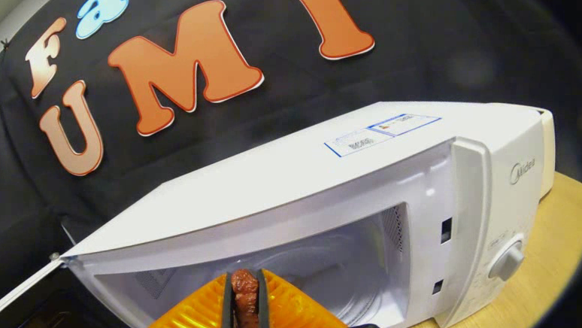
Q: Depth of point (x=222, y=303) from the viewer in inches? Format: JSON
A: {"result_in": 3.8}
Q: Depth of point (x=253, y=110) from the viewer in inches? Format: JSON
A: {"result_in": 21.8}
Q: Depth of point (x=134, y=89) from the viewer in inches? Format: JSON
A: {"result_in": 20.0}
